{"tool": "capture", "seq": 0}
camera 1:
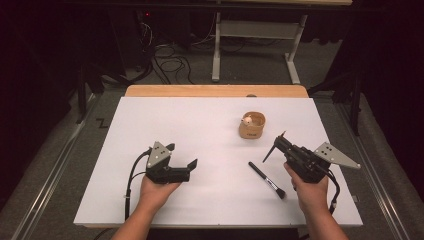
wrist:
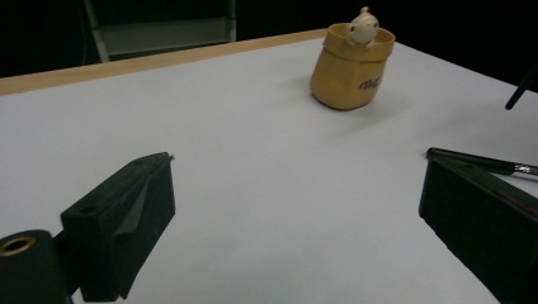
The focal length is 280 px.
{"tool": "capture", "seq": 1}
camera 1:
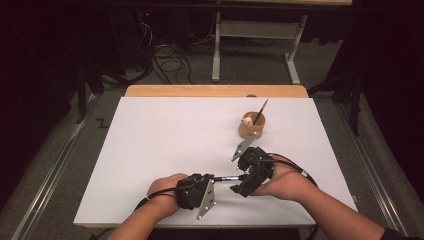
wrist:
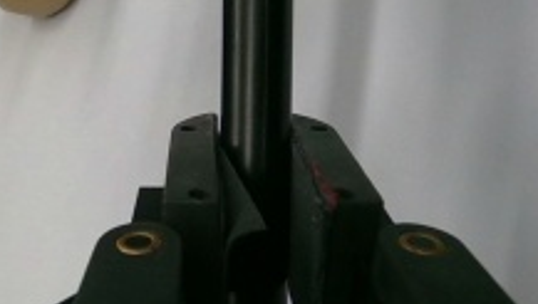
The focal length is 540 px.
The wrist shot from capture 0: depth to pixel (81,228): 2 in.
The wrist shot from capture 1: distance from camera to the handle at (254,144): 4 in.
